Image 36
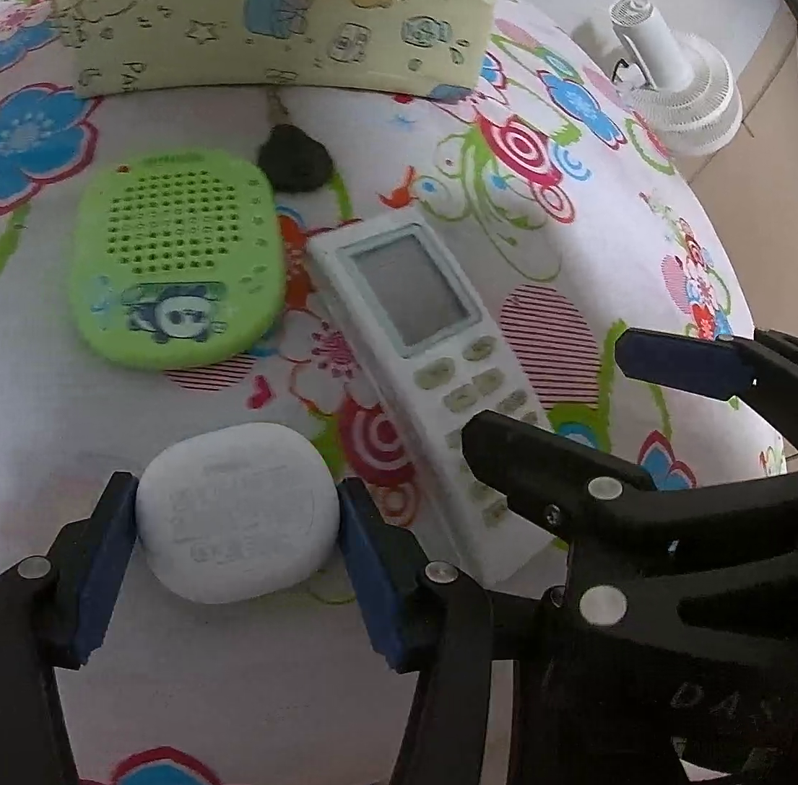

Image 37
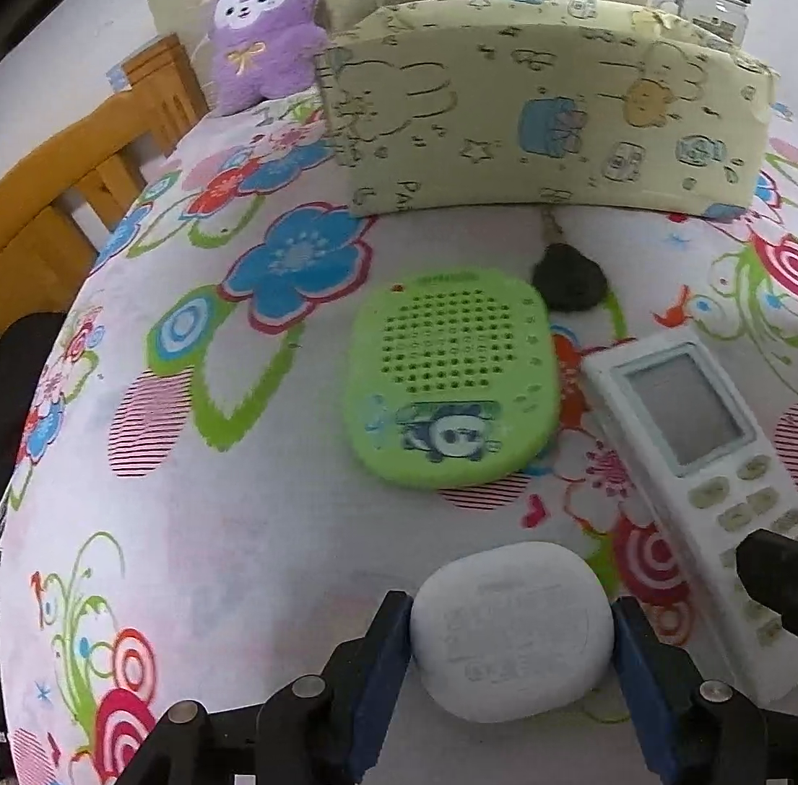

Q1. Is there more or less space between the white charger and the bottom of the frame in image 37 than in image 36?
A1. less

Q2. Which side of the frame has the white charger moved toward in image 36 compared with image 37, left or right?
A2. left

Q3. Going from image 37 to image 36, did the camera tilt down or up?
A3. down

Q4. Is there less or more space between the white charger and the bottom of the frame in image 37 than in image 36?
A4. less

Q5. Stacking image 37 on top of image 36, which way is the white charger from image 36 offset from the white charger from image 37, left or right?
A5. left

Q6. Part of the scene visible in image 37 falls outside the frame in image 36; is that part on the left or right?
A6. left

